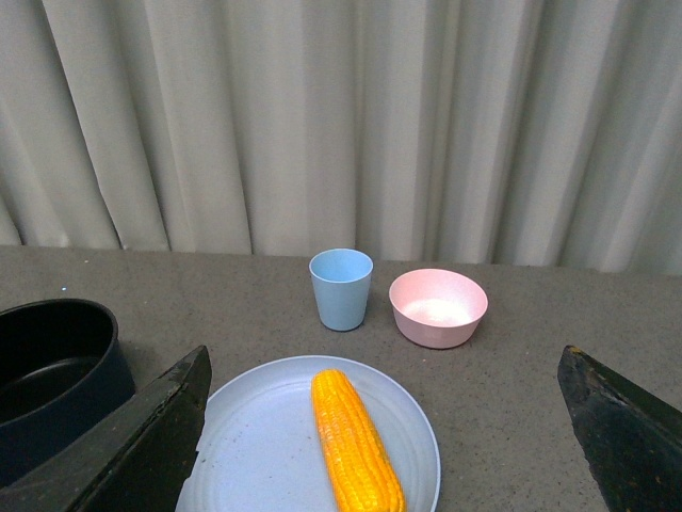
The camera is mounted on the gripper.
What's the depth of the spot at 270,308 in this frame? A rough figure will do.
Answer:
Roughly 586 mm.
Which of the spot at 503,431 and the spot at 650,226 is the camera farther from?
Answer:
The spot at 650,226.
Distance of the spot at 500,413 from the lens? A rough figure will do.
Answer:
Roughly 428 mm.
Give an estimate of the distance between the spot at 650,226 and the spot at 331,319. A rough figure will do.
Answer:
Roughly 504 mm.
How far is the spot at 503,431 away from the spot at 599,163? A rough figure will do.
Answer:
Roughly 442 mm.
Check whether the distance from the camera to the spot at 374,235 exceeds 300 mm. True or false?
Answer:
True.
